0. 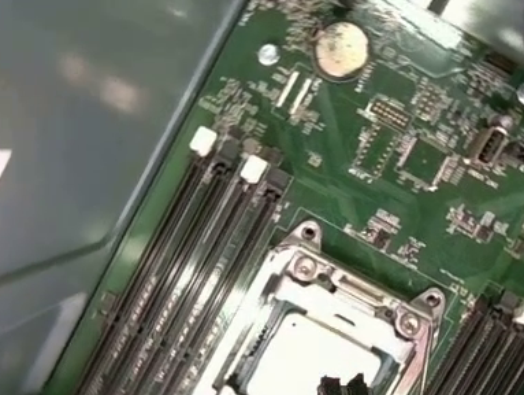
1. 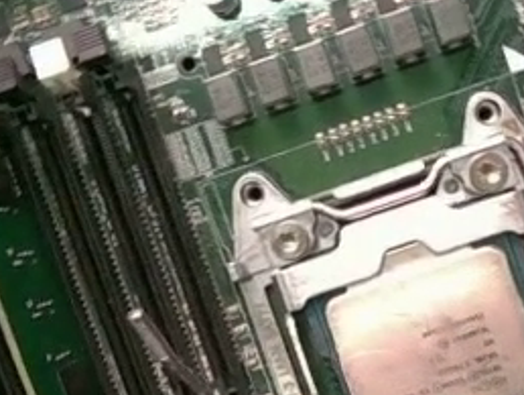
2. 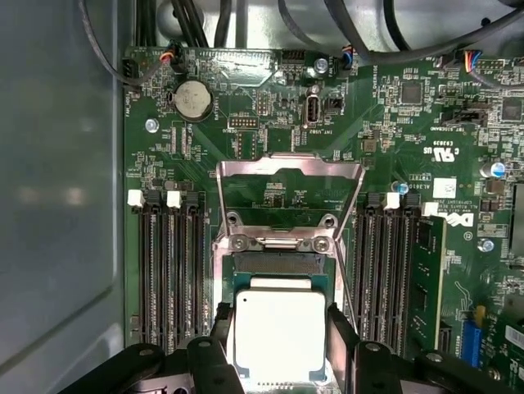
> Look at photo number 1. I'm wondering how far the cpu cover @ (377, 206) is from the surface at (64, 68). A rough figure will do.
3 inches
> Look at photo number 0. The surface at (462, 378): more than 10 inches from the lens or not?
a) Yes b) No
b
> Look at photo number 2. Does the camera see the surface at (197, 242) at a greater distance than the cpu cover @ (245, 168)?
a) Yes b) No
a
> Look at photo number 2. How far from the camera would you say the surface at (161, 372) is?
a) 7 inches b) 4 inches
b
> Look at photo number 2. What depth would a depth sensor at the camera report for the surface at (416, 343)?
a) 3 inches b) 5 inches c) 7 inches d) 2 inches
c
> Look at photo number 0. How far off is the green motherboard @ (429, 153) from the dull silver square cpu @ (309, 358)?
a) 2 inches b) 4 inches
b
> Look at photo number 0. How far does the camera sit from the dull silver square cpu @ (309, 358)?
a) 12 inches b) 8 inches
b
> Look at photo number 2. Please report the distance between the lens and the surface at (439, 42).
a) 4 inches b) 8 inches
b
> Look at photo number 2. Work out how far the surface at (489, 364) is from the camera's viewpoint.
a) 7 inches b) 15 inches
a
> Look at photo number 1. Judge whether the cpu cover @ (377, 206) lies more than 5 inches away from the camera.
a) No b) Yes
b
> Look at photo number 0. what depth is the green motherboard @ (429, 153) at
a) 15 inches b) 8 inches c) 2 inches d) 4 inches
b
